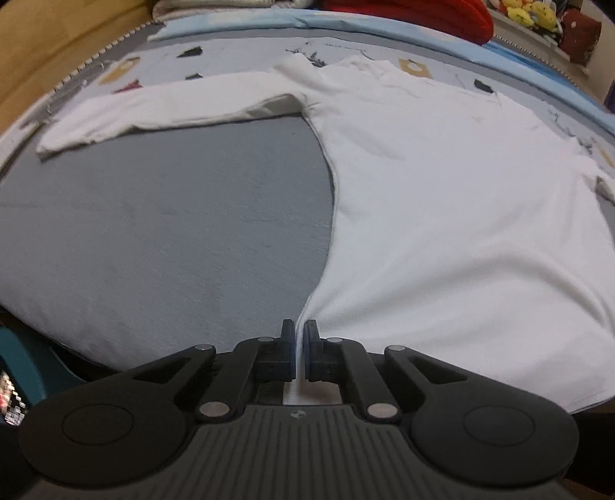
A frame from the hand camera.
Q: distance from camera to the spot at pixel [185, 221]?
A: The spot at pixel [185, 221] has a depth from the camera of 223 millimetres.
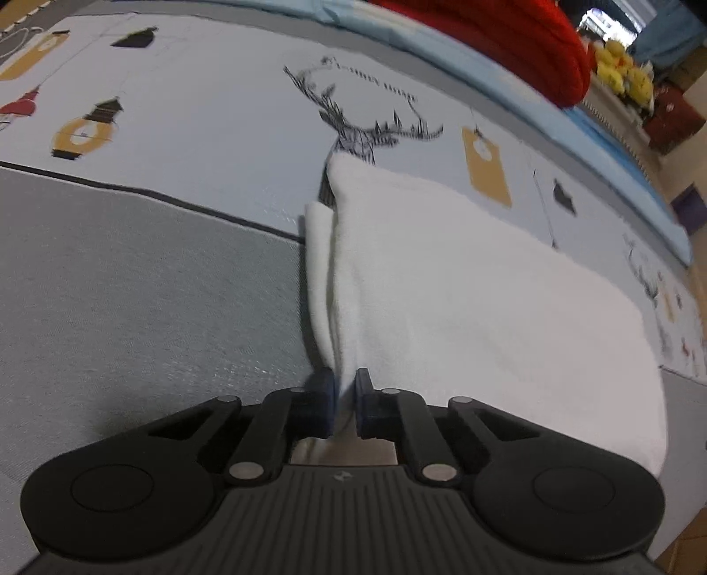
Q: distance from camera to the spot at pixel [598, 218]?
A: The spot at pixel [598, 218] has a depth from the camera of 441 millimetres.
